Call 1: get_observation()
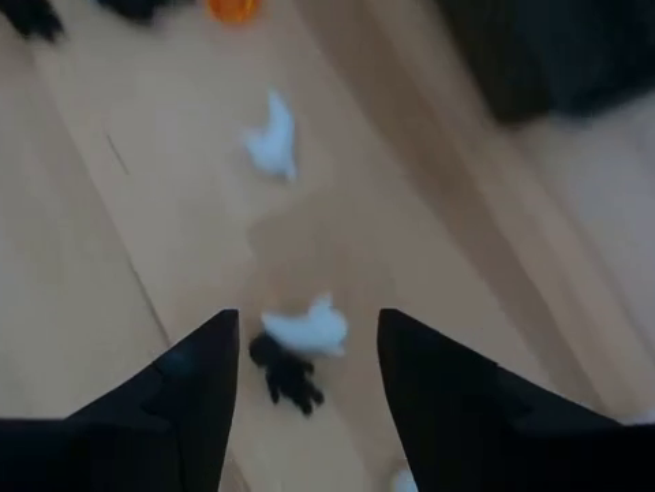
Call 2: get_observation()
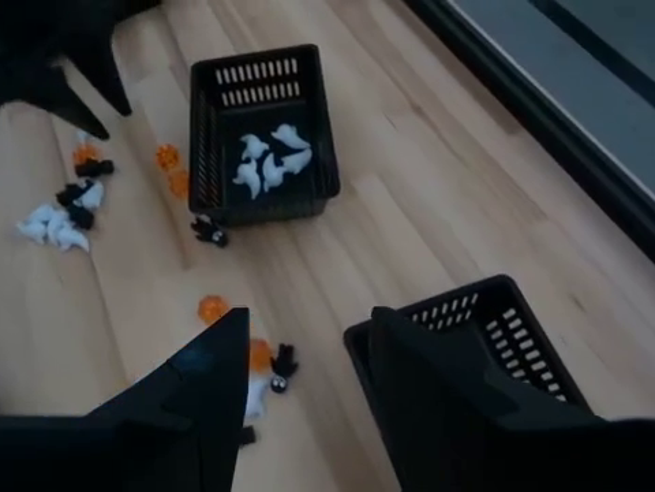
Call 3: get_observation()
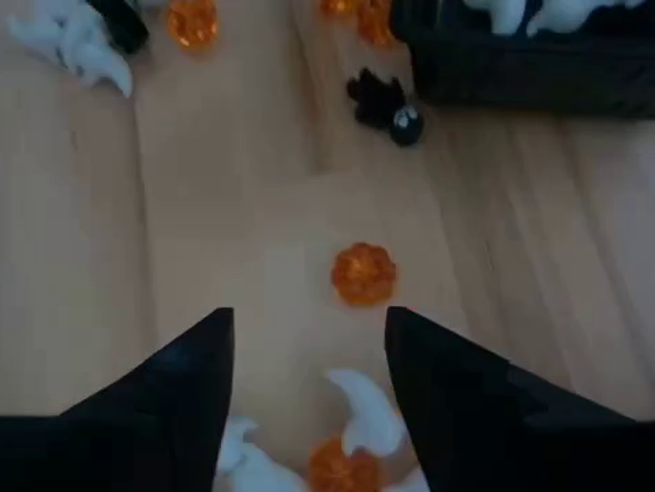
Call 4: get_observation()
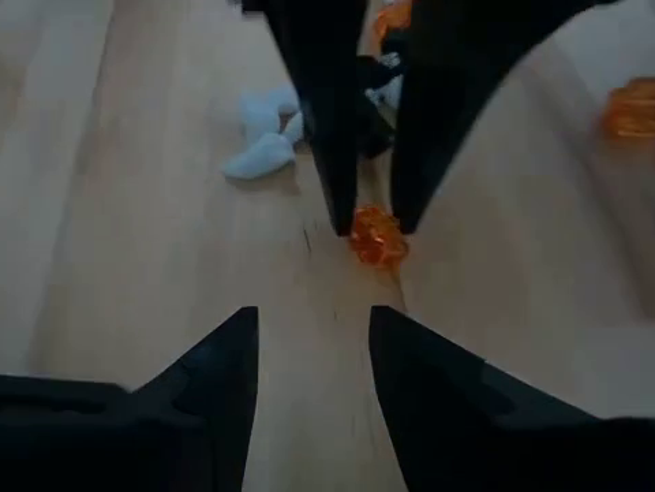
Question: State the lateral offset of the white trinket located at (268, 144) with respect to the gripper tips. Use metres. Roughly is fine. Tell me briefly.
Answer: 0.01 meters to the left or so.

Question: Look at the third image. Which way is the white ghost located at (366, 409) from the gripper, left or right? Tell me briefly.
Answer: Right, as far as I can tell.

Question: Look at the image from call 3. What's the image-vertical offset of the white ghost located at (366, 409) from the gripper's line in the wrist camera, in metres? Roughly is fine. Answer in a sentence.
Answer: Offset is 0.04 meters down.

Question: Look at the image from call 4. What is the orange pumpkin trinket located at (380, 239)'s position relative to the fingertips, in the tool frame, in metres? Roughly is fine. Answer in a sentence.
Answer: Head 0.03 meters to the right, 0.01 meters up and 0.04 meters forward.

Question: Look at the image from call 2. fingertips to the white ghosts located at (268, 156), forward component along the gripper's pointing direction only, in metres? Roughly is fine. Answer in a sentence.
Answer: That'd be 0.30 meters.

